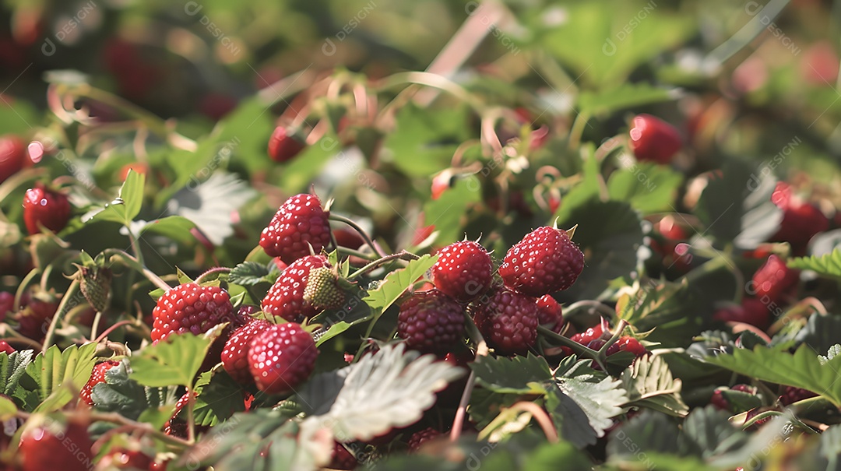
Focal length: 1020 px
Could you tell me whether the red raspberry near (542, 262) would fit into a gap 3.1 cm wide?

yes

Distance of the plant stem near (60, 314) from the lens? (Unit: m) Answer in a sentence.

Along the camera's viewing axis, the plant stem near (60, 314) is 0.295 m out.

